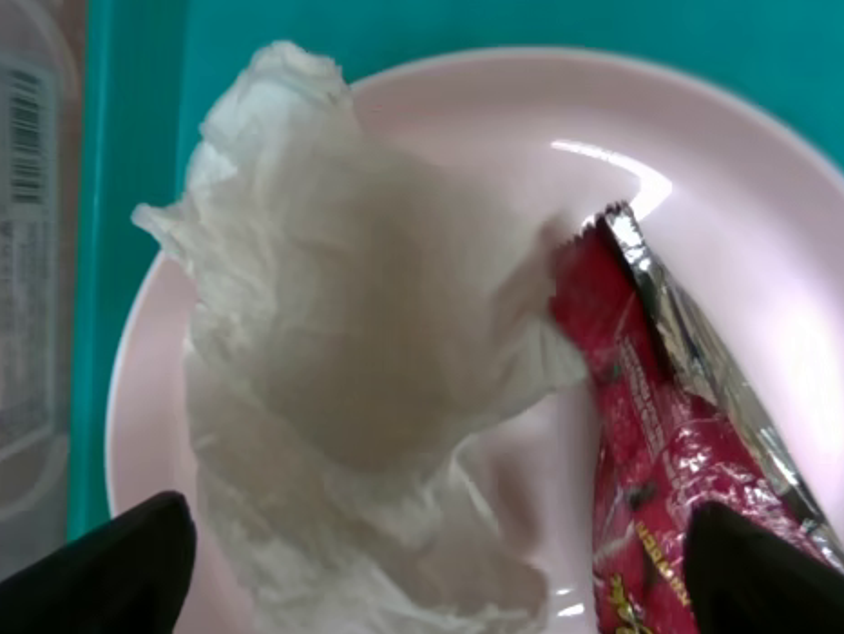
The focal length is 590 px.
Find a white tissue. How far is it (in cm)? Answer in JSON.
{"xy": [377, 345], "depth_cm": 13.0}
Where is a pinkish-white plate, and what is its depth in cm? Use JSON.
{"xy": [582, 127], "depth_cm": 12.8}
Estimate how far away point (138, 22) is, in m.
0.138
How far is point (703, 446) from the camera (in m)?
0.114
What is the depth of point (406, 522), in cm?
13.3
